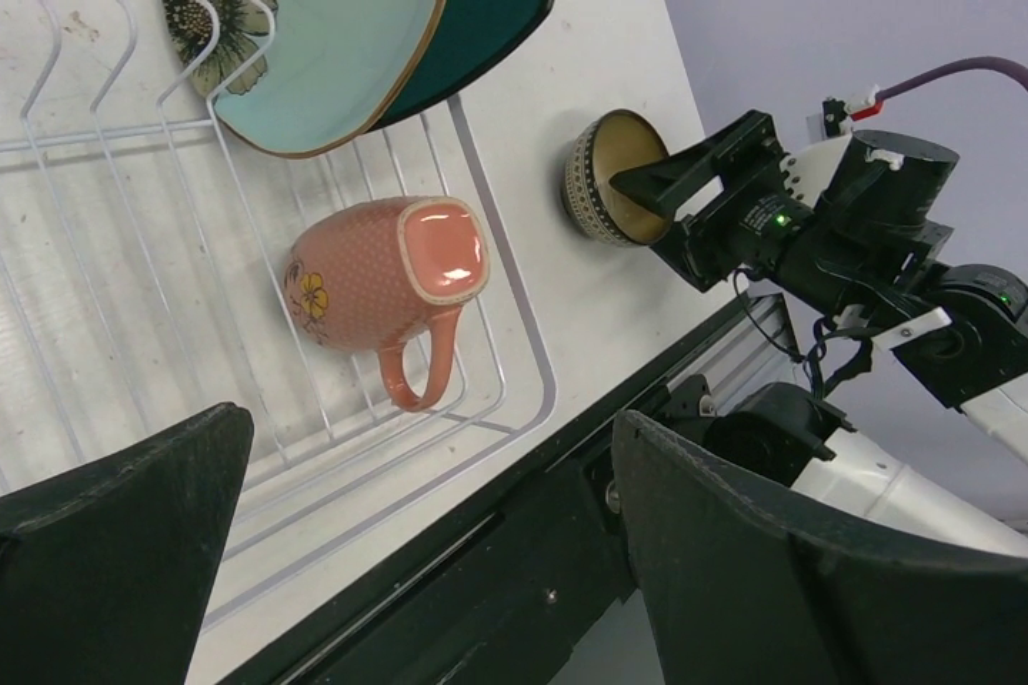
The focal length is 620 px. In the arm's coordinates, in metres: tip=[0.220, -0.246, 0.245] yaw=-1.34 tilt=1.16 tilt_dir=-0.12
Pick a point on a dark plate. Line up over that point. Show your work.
Dark plate: at (459, 49)
Going straight down, the gripper lands at: (176, 430)
Gap right in the image: about 0.077 m
Gap up in the image: about 0.177 m
Image right, in the arm's axes = (cos(yaw), sin(yaw)) = (cos(-1.34), sin(-1.34)) = (0.229, -0.973)
Image up, in the arm's axes = (-sin(yaw), cos(yaw)) = (0.973, 0.229)
Move = gap right * image right + gap up * image up = 0.077 * (0.229, -0.973) + 0.177 * (0.973, 0.229) = (0.190, -0.034) m
New position = tip + move = (0.220, -0.246) + (0.190, -0.034) = (0.410, -0.280) m
Distance to move = sqrt(0.190^2 + (-0.034)^2) = 0.193 m
Lined up already (within 0.02 m)? 0.193 >= 0.02, so no
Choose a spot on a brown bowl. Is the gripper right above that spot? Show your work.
Brown bowl: at (618, 143)
Going straight down, the gripper lands at: (176, 430)
Gap right in the image: about 0.313 m
Gap up in the image: about 0.240 m
Image right, in the arm's axes = (cos(yaw), sin(yaw)) = (cos(-1.34), sin(-1.34)) = (0.229, -0.973)
Image up, in the arm's axes = (-sin(yaw), cos(yaw)) = (0.973, 0.229)
Move = gap right * image right + gap up * image up = 0.313 * (0.229, -0.973) + 0.240 * (0.973, 0.229) = (0.305, -0.250) m
New position = tip + move = (0.220, -0.246) + (0.305, -0.250) = (0.525, -0.496) m
Distance to move = sqrt(0.305^2 + (-0.250)^2) = 0.394 m
Lined up (within 0.02 m)? 0.394 >= 0.02, so no
